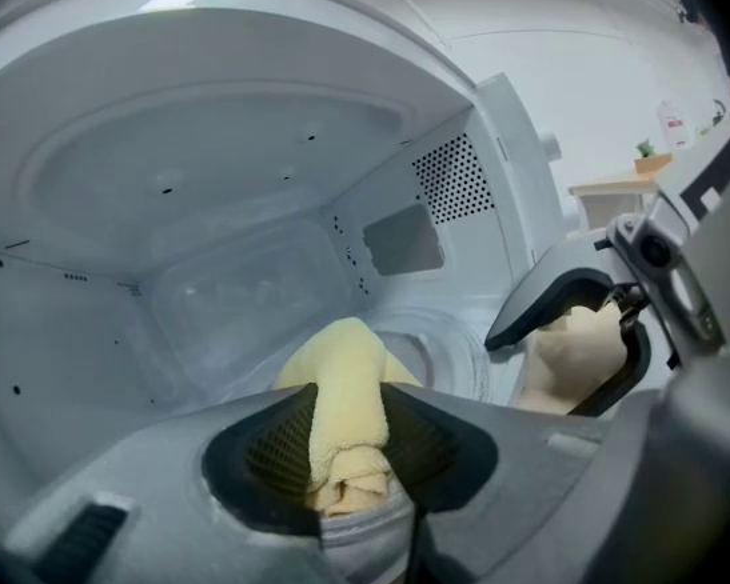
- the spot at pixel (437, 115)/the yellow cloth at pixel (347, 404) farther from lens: the spot at pixel (437, 115)
